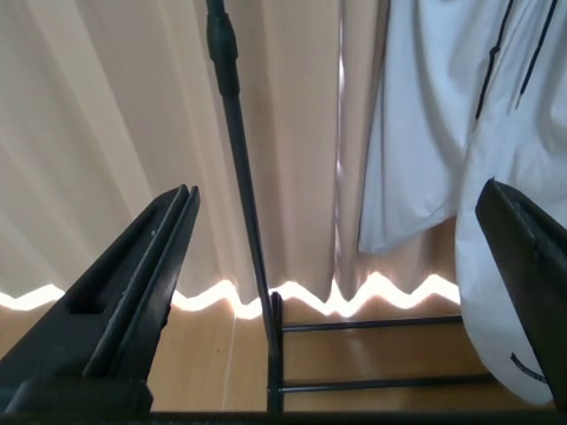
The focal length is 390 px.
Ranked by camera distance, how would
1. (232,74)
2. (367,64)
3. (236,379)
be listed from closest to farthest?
(232,74), (367,64), (236,379)

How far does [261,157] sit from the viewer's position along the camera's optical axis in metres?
0.827

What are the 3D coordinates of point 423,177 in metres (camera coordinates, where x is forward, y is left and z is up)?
(0.707, -0.260, 0.066)

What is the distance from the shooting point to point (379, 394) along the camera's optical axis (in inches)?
37.19

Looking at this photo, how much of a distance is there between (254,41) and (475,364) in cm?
92.5

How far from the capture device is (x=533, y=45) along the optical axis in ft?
1.393

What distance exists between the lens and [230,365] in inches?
41.40

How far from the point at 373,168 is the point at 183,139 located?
0.391 meters

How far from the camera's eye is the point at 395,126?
67.3 cm

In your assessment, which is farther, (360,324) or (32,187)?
(360,324)

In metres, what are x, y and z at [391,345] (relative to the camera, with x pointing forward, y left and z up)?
(1.028, -0.291, -0.359)

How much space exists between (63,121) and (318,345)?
80.4cm

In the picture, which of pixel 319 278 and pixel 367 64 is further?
pixel 319 278

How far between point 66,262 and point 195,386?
48.3cm

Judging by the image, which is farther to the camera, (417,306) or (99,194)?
(417,306)

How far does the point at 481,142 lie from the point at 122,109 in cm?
59.7

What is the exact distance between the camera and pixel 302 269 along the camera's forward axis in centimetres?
108.9

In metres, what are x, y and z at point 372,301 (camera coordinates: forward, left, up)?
(1.121, -0.260, -0.261)

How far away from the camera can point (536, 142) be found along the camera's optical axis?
1.575ft

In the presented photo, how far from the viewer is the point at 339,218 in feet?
2.923

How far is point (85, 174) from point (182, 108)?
0.950 ft

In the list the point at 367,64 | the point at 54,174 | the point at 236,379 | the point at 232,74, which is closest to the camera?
the point at 232,74

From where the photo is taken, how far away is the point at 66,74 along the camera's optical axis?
27.73 inches
